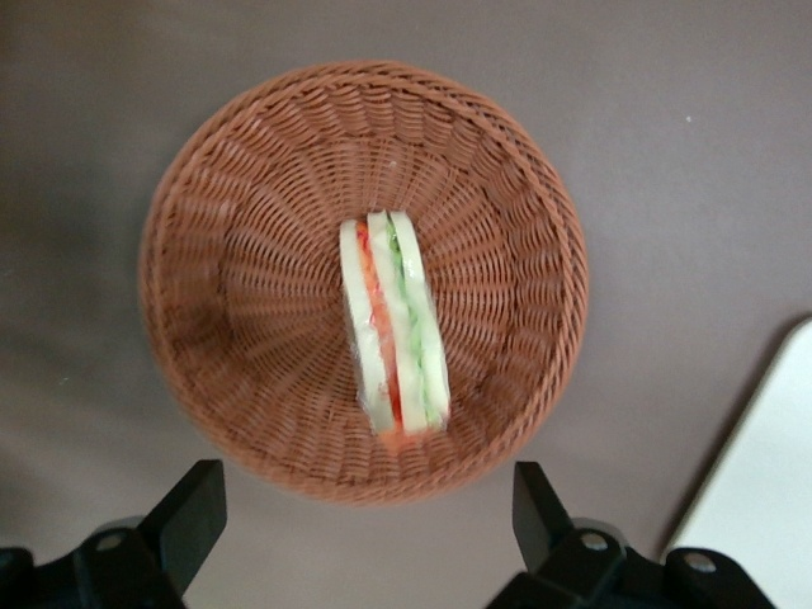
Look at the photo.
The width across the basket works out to 0.284 m.
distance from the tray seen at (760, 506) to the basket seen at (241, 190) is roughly 0.469 m
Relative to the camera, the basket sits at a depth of 0.339 m.
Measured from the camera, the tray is 0.394 m away.
